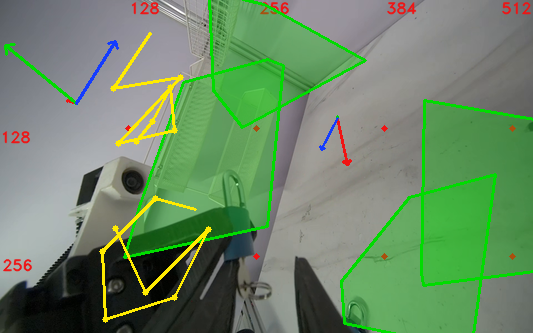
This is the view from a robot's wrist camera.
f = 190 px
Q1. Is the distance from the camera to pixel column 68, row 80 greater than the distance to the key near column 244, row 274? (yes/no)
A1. yes

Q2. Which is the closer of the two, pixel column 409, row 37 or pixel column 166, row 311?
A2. pixel column 166, row 311

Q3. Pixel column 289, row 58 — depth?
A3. 64.9 cm

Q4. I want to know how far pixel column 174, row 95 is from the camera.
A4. 58.0 cm

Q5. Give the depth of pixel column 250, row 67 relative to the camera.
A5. 68.5 cm

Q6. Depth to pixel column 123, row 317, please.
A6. 8.7 cm

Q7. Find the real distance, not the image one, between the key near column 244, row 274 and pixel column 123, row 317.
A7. 5.8 cm

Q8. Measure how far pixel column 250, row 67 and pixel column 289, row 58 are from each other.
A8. 14.4 cm

